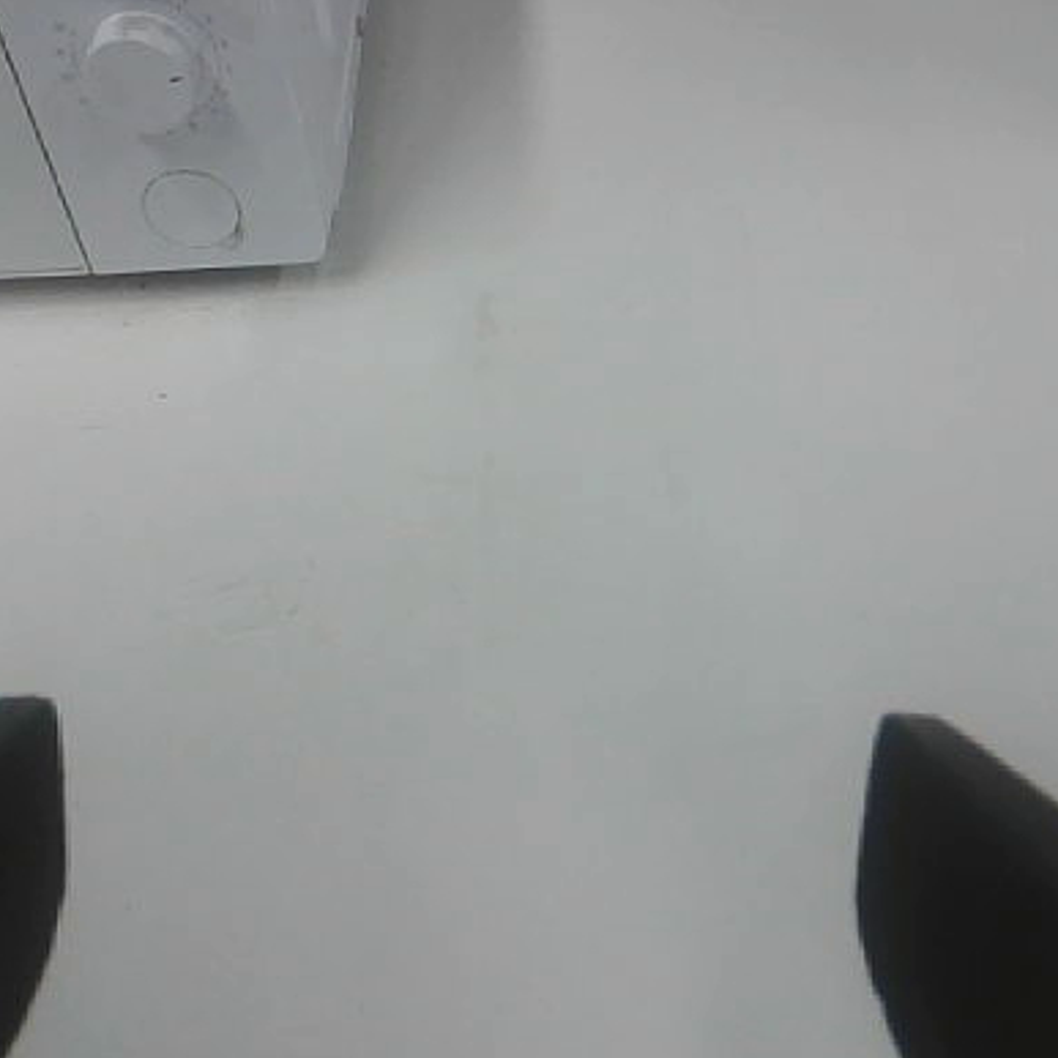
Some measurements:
Not the length, the width: how wide is the timer knob at x=148, y=58? Answer in cm. No need to be exact. -> 4
